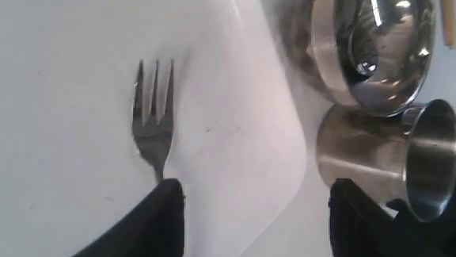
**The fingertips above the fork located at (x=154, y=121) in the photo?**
no

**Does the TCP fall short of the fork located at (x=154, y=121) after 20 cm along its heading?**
no

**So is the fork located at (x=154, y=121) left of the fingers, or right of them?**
left

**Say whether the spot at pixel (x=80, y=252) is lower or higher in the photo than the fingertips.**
lower

